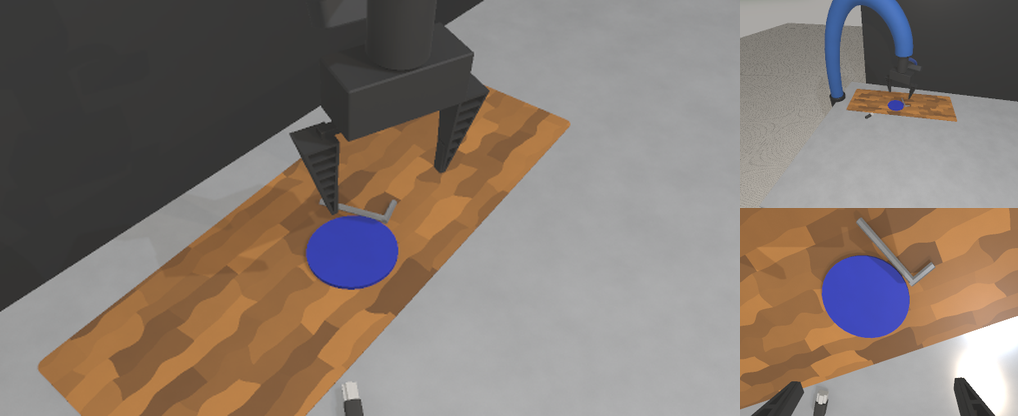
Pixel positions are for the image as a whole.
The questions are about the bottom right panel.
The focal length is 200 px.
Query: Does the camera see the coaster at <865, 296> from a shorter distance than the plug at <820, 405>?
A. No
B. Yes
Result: B.
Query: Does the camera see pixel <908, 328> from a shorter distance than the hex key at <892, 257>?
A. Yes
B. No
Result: B.
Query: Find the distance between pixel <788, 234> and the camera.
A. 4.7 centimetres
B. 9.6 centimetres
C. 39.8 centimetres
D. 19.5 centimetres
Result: D.
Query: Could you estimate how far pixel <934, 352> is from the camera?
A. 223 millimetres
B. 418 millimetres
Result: A.
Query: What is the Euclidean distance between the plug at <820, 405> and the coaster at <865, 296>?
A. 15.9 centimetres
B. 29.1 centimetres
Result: A.
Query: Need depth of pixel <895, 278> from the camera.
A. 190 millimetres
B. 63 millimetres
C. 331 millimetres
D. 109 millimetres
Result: A.
